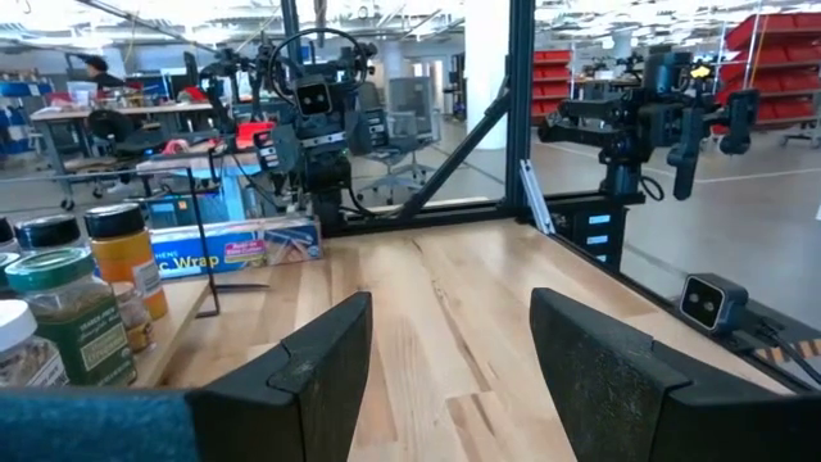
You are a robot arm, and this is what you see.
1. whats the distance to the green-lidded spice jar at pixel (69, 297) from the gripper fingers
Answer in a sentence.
Measured from the fingertips, the green-lidded spice jar at pixel (69, 297) is 28.0 cm away.
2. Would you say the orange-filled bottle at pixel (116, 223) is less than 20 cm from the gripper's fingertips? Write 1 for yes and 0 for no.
0
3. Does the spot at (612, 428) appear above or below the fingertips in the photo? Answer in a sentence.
The spot at (612, 428) appears below the fingertips in the photo.
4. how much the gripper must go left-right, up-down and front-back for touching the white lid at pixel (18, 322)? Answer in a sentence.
The end effector reaches the white lid at pixel (18, 322) with its fingertips after moving 20.2 cm to the left, 5.3 cm down and 7.6 cm forward.
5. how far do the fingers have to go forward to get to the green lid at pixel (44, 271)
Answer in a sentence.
The approach depth from the fingertips to the green lid at pixel (44, 271) is about 13.3 cm.
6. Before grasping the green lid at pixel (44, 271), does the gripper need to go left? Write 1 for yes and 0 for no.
1
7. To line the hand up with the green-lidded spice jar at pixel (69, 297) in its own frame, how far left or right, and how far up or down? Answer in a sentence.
To center the green-lidded spice jar at pixel (69, 297) on the tool axis, the gripper moves 23.2 cm to the left and 7.3 cm down.
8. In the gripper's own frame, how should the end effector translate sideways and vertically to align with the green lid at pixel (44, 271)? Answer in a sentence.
Aligning the claw with the green lid at pixel (44, 271) in the gripper's own frame takes 23.8 cm to the left and 5.2 cm down.
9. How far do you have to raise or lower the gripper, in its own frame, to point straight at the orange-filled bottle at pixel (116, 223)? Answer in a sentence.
The up/down offset of the orange-filled bottle at pixel (116, 223) from the tool axis, in gripper coordinates, is 6.2 cm down.
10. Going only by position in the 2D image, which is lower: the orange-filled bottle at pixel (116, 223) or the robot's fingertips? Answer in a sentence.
The robot's fingertips are lower in the 2D image.
